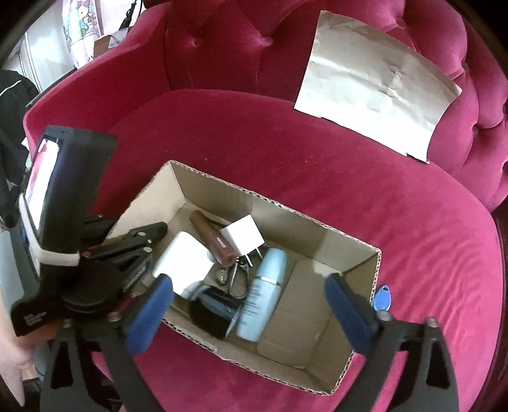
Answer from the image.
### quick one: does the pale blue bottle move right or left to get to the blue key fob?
Right

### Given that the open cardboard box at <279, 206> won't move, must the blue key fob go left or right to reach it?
Left

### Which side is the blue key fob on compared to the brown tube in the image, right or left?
Right

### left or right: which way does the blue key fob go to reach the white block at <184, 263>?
Left

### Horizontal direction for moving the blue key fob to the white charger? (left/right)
Left

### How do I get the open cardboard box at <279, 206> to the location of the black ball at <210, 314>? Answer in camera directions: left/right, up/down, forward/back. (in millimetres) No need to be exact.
Left: 55 mm, down: 85 mm, back: 11 mm

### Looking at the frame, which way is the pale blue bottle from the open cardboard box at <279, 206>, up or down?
Down

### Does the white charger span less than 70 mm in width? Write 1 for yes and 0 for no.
1

